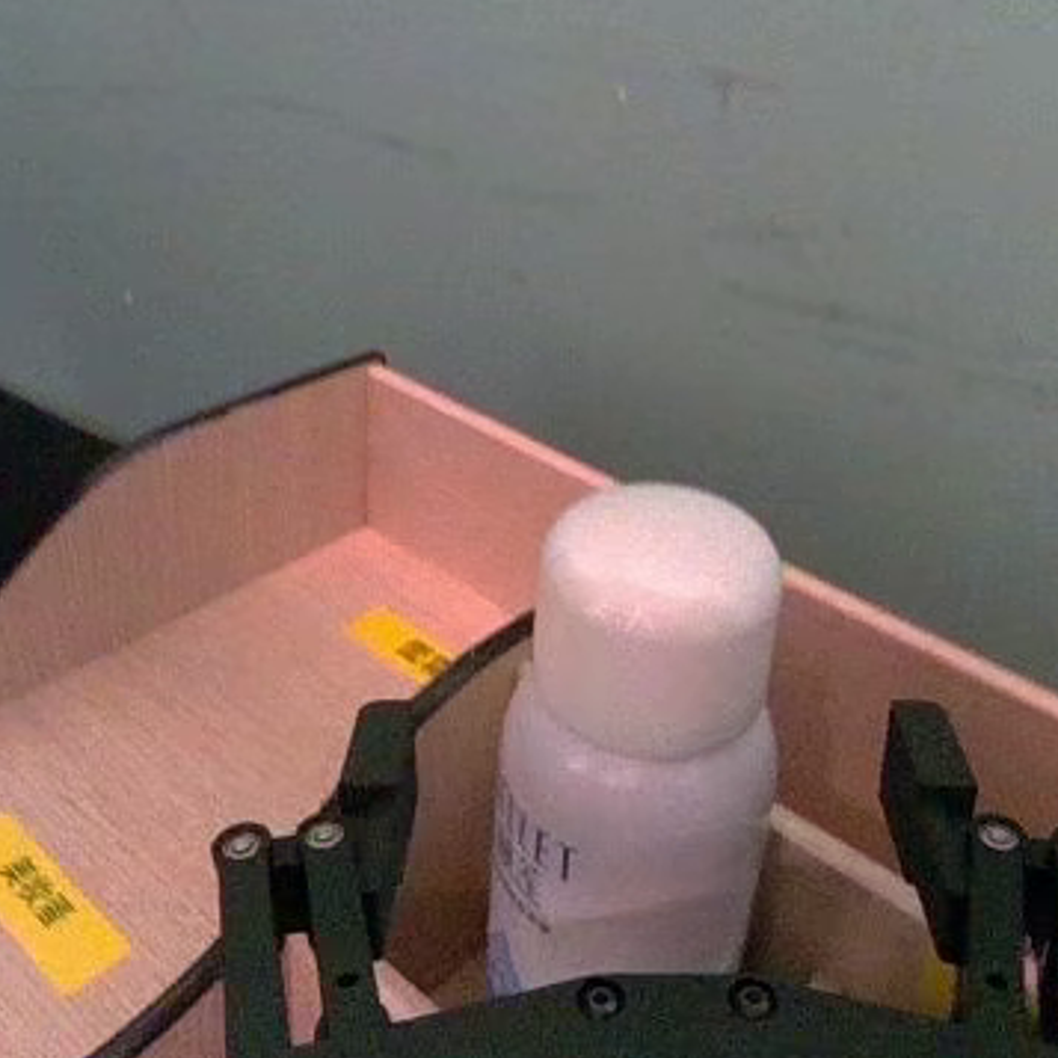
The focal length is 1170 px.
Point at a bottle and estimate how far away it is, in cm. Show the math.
Location: (641, 739)
Endpoints: (501, 735), (774, 749)
Size in the image = √((774 - 501)² + (749 - 735)²) = 273 px
Actual size ≈ 4.1 cm
Distance = focal length · actual size / size in the image = 1170 · 4.1 / 273 = 17.6 cm
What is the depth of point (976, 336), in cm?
30.8
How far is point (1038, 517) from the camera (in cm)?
31.6
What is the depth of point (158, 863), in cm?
23.8
